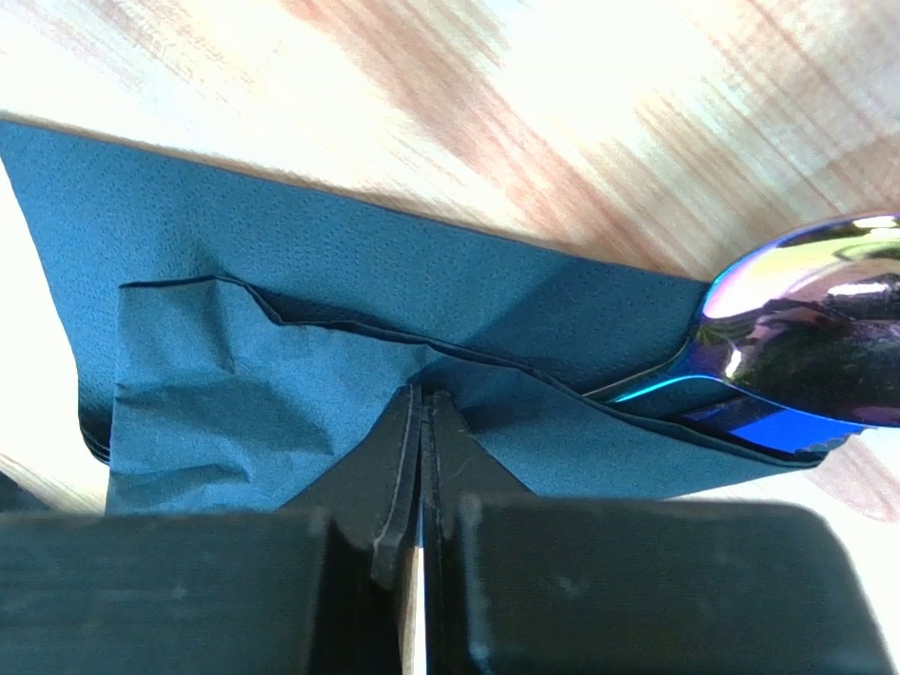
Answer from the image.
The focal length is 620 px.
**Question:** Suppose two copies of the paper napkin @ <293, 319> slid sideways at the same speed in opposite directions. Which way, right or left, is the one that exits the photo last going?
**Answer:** right

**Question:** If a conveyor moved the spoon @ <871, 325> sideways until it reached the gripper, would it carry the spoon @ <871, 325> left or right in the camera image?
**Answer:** left

